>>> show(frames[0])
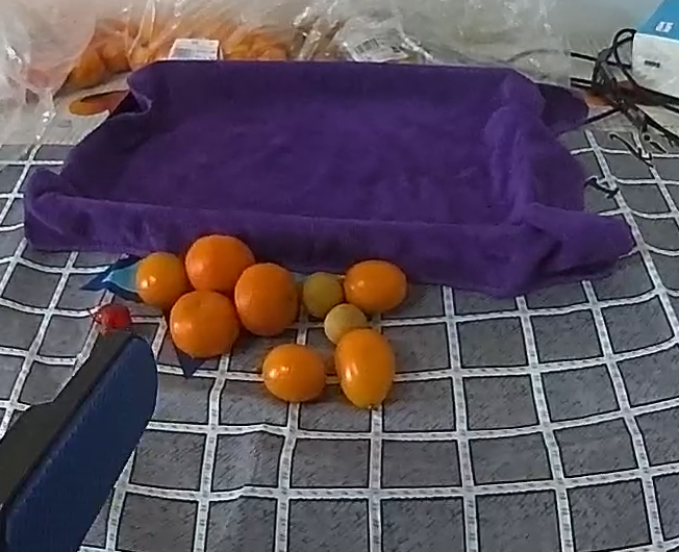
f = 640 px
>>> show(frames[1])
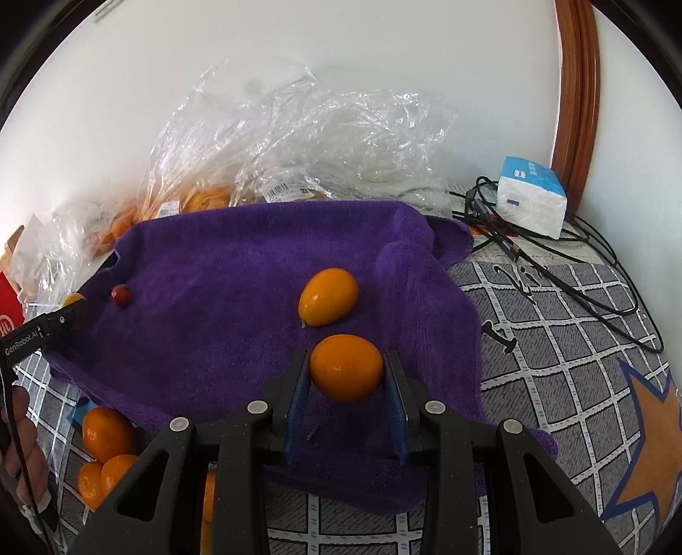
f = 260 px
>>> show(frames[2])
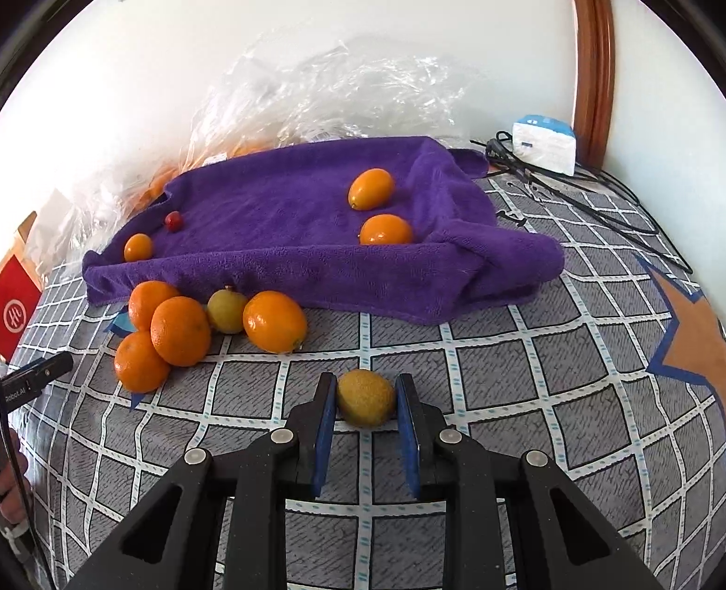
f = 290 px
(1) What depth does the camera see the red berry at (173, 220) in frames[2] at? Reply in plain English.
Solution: The red berry at (173, 220) in frames[2] sits about 25.3 centimeters away.
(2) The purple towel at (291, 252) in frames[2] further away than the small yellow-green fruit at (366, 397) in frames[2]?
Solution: yep
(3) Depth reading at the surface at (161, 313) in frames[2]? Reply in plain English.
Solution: 13.2 centimeters or so.
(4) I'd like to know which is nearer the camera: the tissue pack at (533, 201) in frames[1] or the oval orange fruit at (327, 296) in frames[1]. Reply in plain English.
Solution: It looks like the oval orange fruit is nearer.
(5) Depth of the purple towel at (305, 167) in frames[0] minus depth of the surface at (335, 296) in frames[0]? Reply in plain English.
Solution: About 10.8 centimeters.
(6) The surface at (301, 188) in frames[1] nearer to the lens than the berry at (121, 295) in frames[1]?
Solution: nope
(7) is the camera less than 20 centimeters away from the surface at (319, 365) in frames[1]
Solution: yep
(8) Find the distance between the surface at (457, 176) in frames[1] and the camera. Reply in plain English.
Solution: Looks like 36.4 centimeters.
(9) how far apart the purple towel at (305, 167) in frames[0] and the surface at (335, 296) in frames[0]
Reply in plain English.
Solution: 14.4 centimeters
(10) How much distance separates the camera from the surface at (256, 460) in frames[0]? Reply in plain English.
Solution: About 30.7 centimeters from the camera.
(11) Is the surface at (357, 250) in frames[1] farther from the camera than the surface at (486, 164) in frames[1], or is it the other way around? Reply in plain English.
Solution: I'd go with the surface at (486, 164) in frames[1].
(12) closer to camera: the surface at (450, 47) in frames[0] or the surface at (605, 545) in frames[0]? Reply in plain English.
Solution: Should be the surface at (605, 545) in frames[0].
